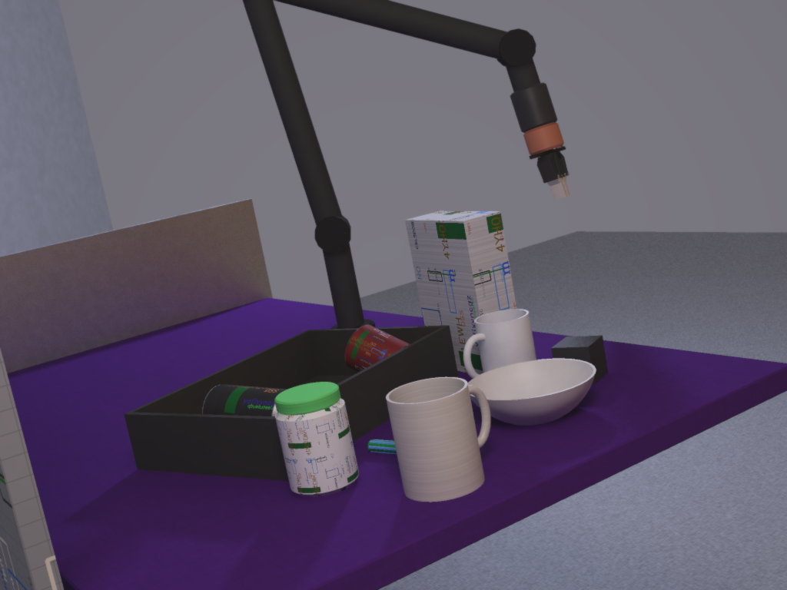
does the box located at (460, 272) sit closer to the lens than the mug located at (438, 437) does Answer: No
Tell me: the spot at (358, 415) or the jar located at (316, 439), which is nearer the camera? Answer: jar located at (316, 439)
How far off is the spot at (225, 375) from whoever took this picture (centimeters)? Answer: 146
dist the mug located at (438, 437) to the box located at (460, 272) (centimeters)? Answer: 44
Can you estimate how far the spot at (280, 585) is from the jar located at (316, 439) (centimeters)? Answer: 21
